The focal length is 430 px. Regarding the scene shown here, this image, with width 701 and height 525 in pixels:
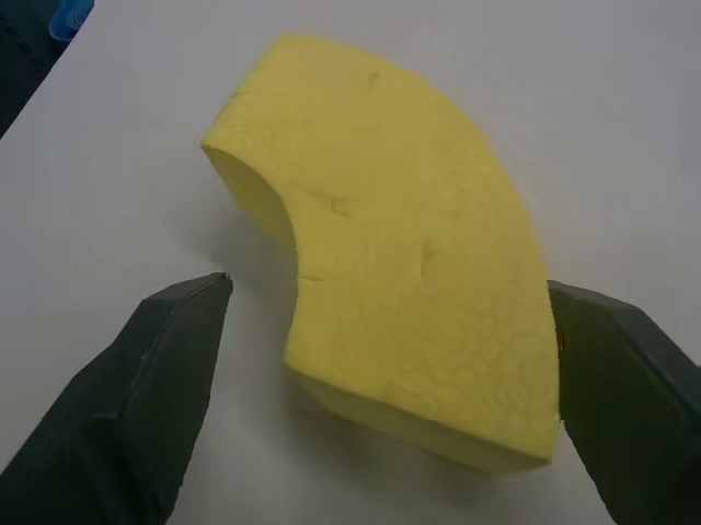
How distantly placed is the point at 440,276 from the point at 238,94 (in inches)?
2.58

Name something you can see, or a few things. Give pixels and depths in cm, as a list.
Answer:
- yellow sponge (417,286): 7.4 cm

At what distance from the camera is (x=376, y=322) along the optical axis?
72 millimetres

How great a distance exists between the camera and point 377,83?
97mm

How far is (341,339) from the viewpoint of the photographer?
0.07 meters

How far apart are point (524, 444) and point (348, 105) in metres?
0.07

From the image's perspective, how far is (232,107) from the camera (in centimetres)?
10.0

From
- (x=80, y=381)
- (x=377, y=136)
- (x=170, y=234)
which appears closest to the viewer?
(x=80, y=381)

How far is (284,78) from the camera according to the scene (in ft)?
0.33

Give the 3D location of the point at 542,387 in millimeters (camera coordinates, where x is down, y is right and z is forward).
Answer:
(20, 31, 69)

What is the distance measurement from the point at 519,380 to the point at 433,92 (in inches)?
2.52

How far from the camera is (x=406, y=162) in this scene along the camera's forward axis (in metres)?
0.09

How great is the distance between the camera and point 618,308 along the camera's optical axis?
7.1cm

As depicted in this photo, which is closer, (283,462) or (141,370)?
(141,370)

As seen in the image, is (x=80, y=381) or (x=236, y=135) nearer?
(x=80, y=381)

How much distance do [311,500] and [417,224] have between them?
0.07 metres

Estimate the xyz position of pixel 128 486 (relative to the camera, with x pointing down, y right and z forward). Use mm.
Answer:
(32, -32, 61)

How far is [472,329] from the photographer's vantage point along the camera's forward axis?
71 mm
